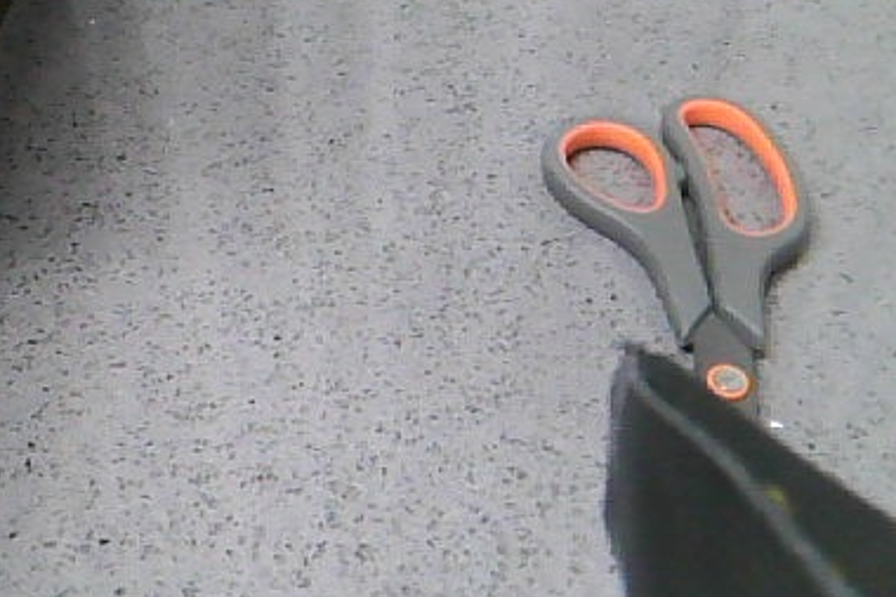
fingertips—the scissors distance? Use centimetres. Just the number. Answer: 25.3
